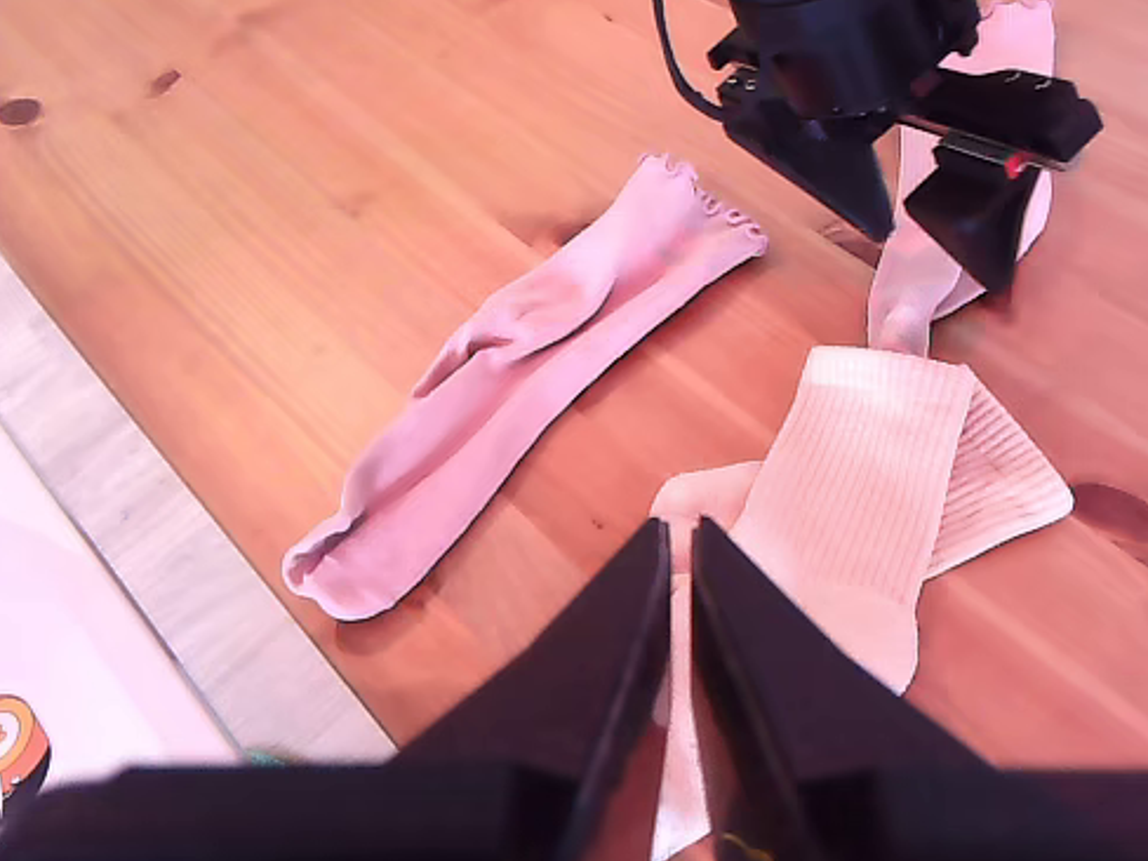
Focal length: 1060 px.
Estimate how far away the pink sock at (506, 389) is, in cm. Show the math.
Real size ≈ 24.3 cm
Opposite edges: (295, 592), (708, 196)
Apparent size = √((708 − 295)² + (592 − 196)²) = 572 px
Distance from the camera = focal length × real size ÷ apparent size = 1060 × 24.3 ÷ 572 = 45.0 cm
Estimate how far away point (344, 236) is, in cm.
52.3
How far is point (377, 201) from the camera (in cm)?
53.5
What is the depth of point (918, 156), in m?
0.497
